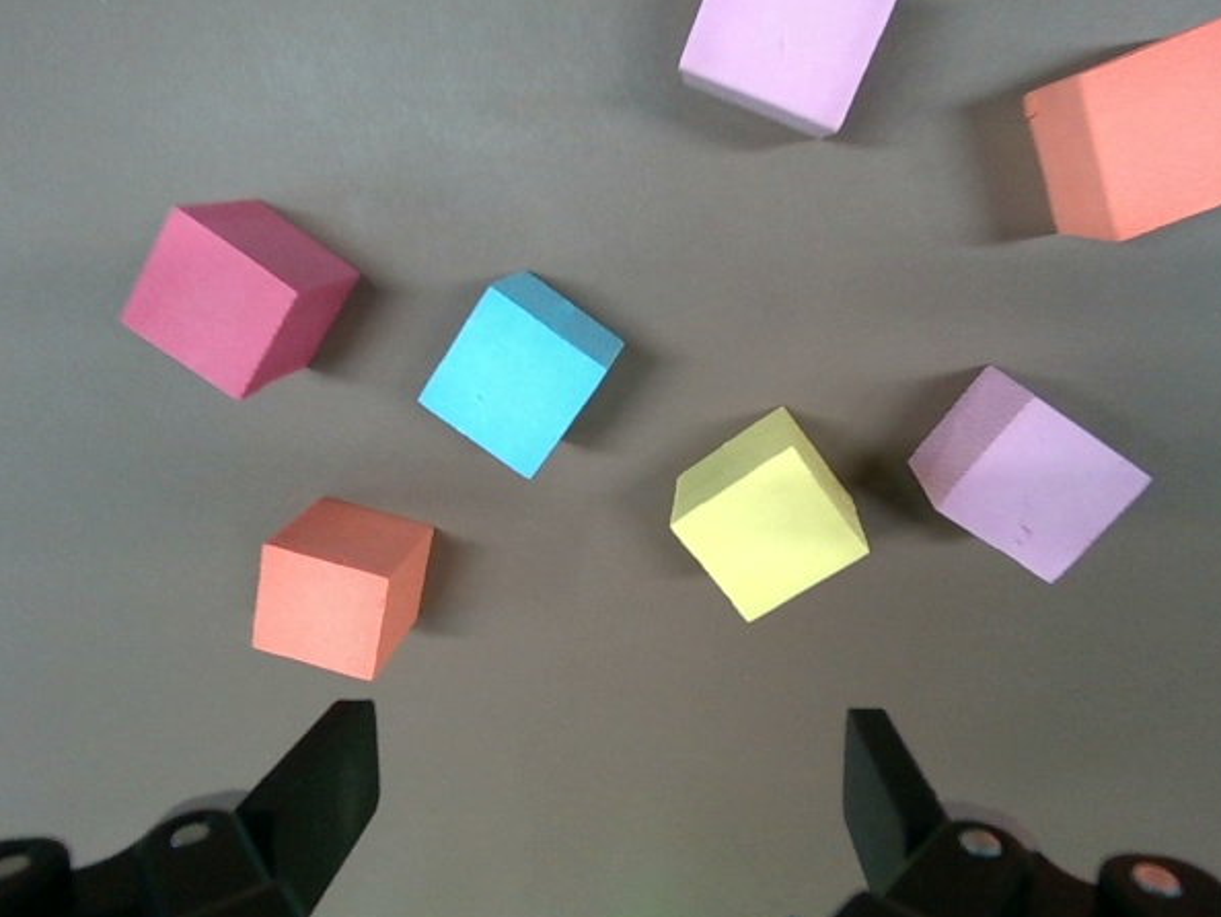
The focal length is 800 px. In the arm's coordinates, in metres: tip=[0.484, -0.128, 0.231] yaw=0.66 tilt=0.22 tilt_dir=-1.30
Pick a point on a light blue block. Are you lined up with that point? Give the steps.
Light blue block: at (521, 373)
Going straight down, the gripper lands at: (681, 431)
Error right in the picture ≈ -0.062 m
Error up in the picture ≈ 0.042 m
Picture right, in the arm's axes = (cos(yaw), sin(yaw)) = (cos(0.66), sin(0.66)) = (0.790, 0.613)
Picture up, in the arm's axes = (-sin(yaw), cos(yaw)) = (-0.613, 0.790)
Move = error right · picture right + error up · picture up = -0.062 · (0.790, 0.613) + 0.042 · (-0.613, 0.790) = (-0.075, -0.005) m
Goal = tip + move = (0.484, -0.128) + (-0.075, -0.005) = (0.409, -0.133) m
Distance to move = √((-0.075)² + (-0.005)²) = 0.075 m
Lined up (within 0.02 m)? 0.075 ≥ 0.02, so no
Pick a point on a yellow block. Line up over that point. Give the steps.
Yellow block: at (769, 512)
Going straight down, the gripper lands at: (681, 431)
Error right in the picture ≈ 0.041 m
Error up in the picture ≈ -0.019 m
Picture right, in the arm's axes = (cos(yaw), sin(yaw)) = (cos(0.66), sin(0.66)) = (0.790, 0.613)
Picture up, in the arm's axes = (-sin(yaw), cos(yaw)) = (-0.613, 0.790)
Move = error right · picture right + error up · picture up = 0.041 · (0.790, 0.613) + (-0.019) · (-0.613, 0.790) = (0.044, 0.010) m
Goal = tip + move = (0.484, -0.128) + (0.044, 0.010) = (0.528, -0.118) m
Distance to move = √(0.044² + 0.010²) = 0.045 m
Lined up to begin with (within 0.02 m)? 0.045 ≥ 0.02, so no
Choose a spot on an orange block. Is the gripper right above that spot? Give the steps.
Orange block: at (342, 587)
Going straight down, the gripper lands at: (681, 431)
Error right in the picture ≈ -0.156 m
Error up in the picture ≈ -0.060 m
Picture right, in the arm's axes = (cos(yaw), sin(yaw)) = (cos(0.66), sin(0.66)) = (0.790, 0.613)
Picture up, in the arm's axes = (-sin(yaw), cos(yaw)) = (-0.613, 0.790)
Move = error right · picture right + error up · picture up = -0.156 · (0.790, 0.613) + (-0.060) · (-0.613, 0.790) = (-0.086, -0.143) m
Goal = tip + move = (0.484, -0.128) + (-0.086, -0.143) = (0.398, -0.271) m
Distance to move = √((-0.086)² + (-0.143)²) = 0.167 m
Lined up (within 0.02 m)? 0.167 ≥ 0.02, so no
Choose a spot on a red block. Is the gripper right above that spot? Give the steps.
Red block: at (235, 292)
Going straight down, the gripper lands at: (681, 431)
Error right in the picture ≈ -0.181 m
Error up in the picture ≈ 0.077 m
Picture right, in the arm's axes = (cos(yaw), sin(yaw)) = (cos(0.66), sin(0.66)) = (0.790, 0.613)
Picture up, in the arm's axes = (-sin(yaw), cos(yaw)) = (-0.613, 0.790)
Move = error right · picture right + error up · picture up = -0.181 · (0.790, 0.613) + 0.077 · (-0.613, 0.790) = (-0.190, -0.050) m
Goal = tip + move = (0.484, -0.128) + (-0.190, -0.050) = (0.294, -0.178) m
Distance to move = √((-0.190)² + (-0.050)²) = 0.196 m
Lined up (within 0.02 m)? 0.196 ≥ 0.02, so no
